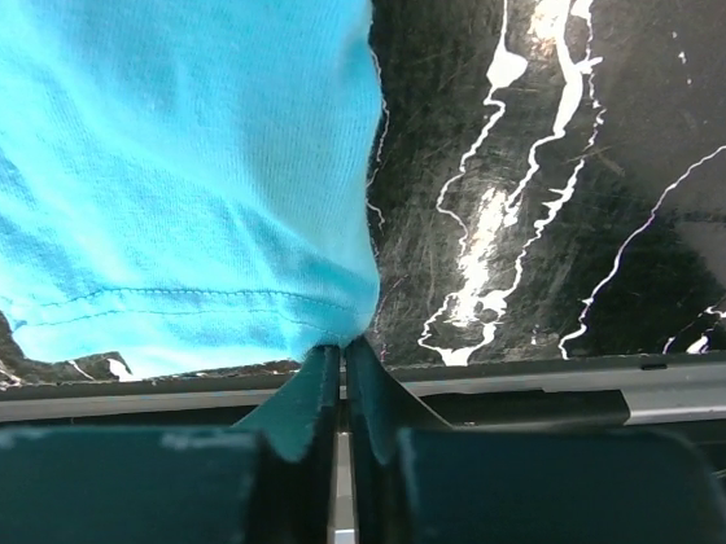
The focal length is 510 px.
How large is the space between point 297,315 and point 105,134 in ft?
0.193

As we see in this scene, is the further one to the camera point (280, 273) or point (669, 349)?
point (669, 349)

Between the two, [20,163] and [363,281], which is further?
[363,281]

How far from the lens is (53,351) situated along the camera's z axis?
131 mm

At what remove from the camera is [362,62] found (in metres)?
0.087

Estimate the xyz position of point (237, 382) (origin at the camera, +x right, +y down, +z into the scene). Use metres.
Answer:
(-0.048, 0.042, 0.191)

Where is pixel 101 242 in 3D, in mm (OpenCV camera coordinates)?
(-58, -7, 111)

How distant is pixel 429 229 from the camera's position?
0.401 ft

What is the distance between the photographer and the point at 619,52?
93mm

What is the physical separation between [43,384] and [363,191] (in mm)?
123

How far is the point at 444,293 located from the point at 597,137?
55mm

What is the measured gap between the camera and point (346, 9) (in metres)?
0.080

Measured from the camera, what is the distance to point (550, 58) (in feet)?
0.304

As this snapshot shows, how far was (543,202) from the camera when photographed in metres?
0.119

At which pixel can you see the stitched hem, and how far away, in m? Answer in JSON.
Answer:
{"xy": [175, 302], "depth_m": 0.124}

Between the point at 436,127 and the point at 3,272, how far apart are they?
0.333ft

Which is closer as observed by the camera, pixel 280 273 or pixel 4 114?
pixel 4 114

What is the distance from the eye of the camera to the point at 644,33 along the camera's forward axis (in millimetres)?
91
